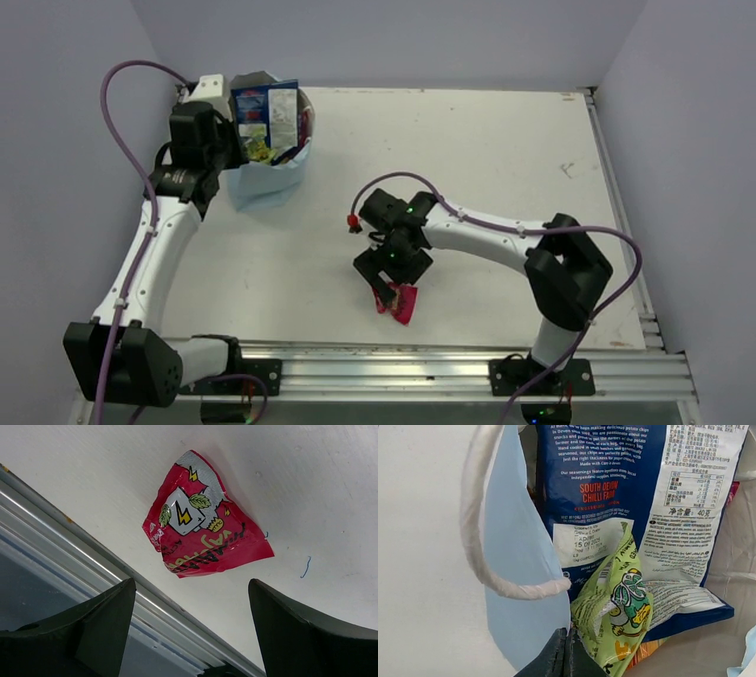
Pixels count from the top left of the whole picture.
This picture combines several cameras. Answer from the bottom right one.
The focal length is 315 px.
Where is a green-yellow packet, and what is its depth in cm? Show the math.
Position in the image: (617, 602)
Edge pixels: (587, 581), (651, 621)
Size in the image = √((651 − 587)² + (621 − 581)²) = 75 px
True size ≈ 4.3 cm
Distance from the camera = focal length × true size ÷ size in the image = 315 × 4.3 ÷ 75 = 18.1 cm
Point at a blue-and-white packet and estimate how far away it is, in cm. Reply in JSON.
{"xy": [646, 481], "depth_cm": 18.4}
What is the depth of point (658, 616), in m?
0.20
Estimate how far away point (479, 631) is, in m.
0.37
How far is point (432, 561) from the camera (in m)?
0.38
